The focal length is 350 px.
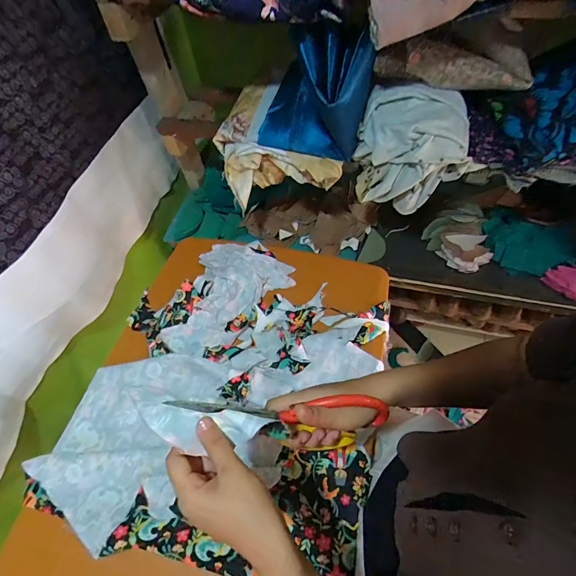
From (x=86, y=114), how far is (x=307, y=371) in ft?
2.21

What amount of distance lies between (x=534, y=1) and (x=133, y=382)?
0.81 m

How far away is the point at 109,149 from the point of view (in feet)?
2.62

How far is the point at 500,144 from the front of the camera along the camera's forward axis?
0.58 m

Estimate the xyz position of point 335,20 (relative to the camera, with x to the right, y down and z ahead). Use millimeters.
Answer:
(69, -389, 515)

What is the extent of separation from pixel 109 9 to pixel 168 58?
1.023ft

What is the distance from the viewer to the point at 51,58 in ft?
2.04

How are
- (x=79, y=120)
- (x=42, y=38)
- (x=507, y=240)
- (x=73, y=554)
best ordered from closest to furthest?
(x=73, y=554)
(x=42, y=38)
(x=79, y=120)
(x=507, y=240)

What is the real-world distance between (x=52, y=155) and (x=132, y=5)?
294 millimetres

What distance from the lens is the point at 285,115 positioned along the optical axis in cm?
66.7

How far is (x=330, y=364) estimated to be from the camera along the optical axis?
600 mm

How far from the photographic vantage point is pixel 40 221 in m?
0.63

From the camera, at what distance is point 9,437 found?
675 millimetres

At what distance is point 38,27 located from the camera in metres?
0.59

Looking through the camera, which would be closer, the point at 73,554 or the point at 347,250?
the point at 73,554

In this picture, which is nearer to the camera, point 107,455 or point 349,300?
point 107,455

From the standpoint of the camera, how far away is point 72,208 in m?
0.74

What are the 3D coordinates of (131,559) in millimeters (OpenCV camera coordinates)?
(-228, 396, 517)

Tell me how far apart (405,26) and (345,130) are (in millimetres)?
161

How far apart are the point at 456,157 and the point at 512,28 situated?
184 millimetres

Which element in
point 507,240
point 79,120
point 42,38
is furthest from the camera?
point 507,240

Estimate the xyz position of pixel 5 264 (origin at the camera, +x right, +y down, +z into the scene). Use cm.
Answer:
(-47.3, -3.9, 59.4)

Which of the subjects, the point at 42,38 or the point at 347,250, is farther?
the point at 347,250
